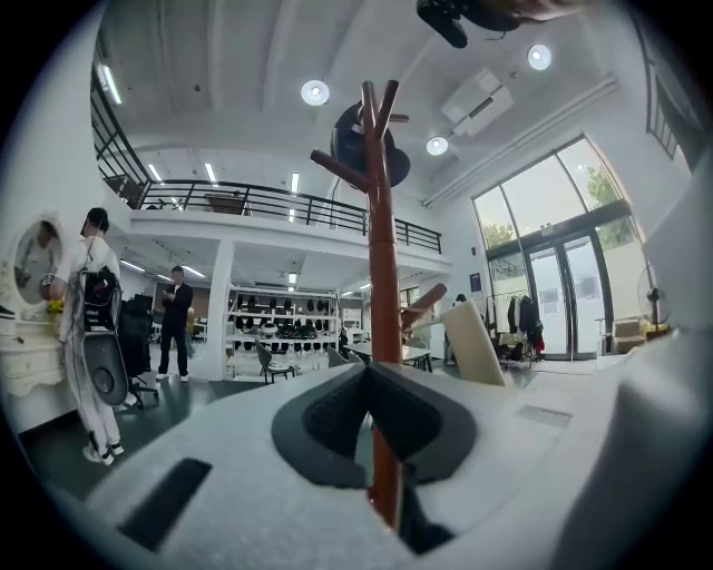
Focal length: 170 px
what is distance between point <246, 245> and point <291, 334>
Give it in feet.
5.9
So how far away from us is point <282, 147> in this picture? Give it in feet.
10.7
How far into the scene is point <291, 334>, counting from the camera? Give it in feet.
8.8
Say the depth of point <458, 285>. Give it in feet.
13.6
